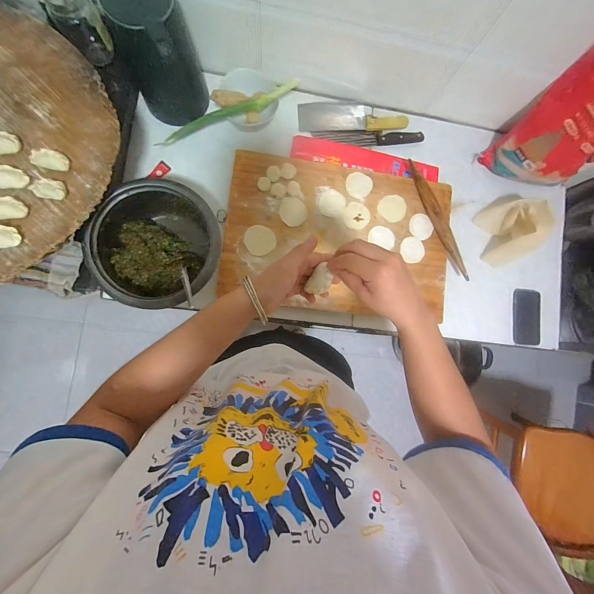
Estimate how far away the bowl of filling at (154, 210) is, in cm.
57.2
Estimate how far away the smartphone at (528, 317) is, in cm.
73.5
